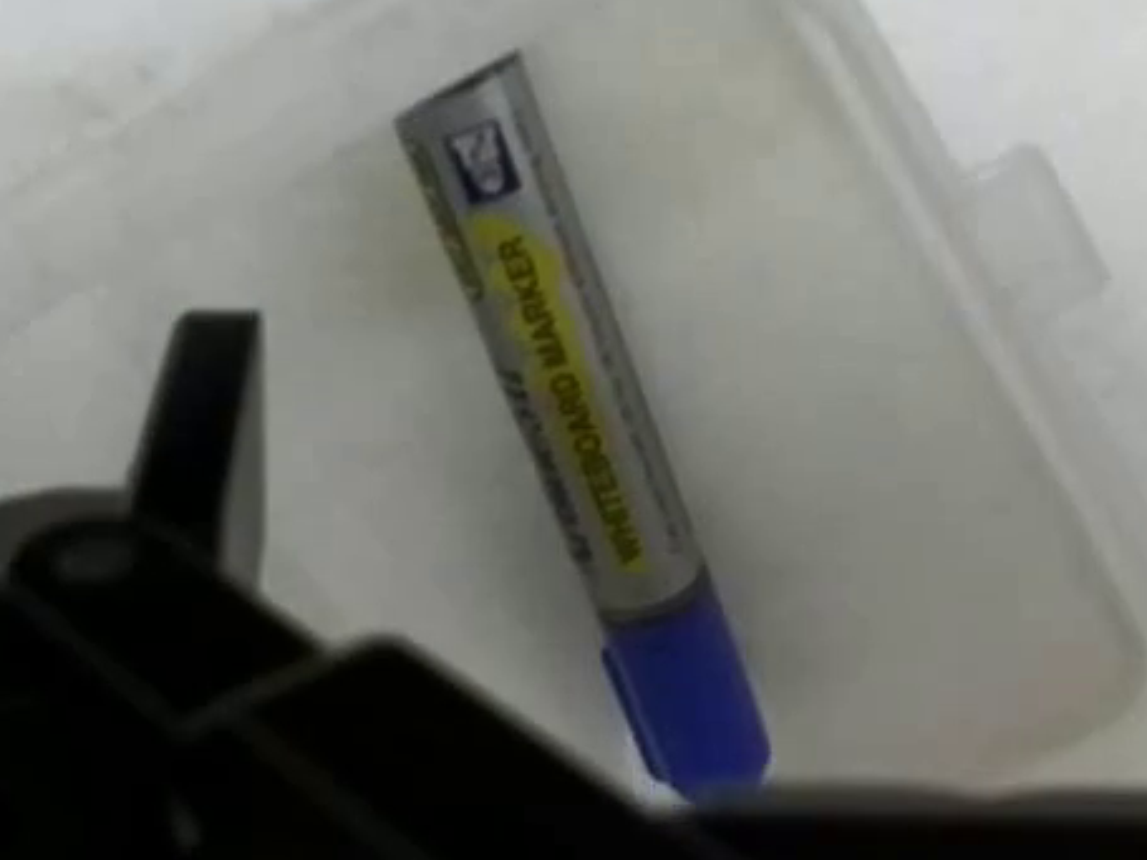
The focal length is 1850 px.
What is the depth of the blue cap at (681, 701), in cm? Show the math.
Real span: about 1.8 cm
Edges: (630, 724), (743, 675)
Apparent span = sqrt((743 - 630)^2 + (724 - 675)^2) = 123 px
Depth = focal length * real span / apparent span = 1850 * 1.8 / 123 = 27.1 cm
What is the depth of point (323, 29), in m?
0.256
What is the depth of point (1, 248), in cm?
27.2
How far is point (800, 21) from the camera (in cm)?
25.2
